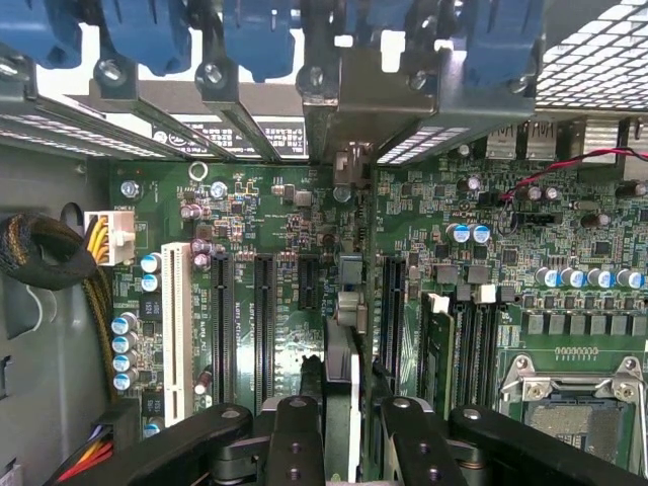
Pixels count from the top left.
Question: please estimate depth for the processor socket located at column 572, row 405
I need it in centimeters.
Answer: About 20.0 centimeters from the camera.

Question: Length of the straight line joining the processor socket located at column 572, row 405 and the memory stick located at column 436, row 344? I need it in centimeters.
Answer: Just about 8.4 centimeters.

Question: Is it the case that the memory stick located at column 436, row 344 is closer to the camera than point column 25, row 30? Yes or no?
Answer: no

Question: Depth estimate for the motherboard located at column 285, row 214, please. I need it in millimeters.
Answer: It's 190 millimeters away.

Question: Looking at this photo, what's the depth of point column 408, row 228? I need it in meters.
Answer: It's about 0.192 meters away.

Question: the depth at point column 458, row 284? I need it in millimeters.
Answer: It's 194 millimeters away.

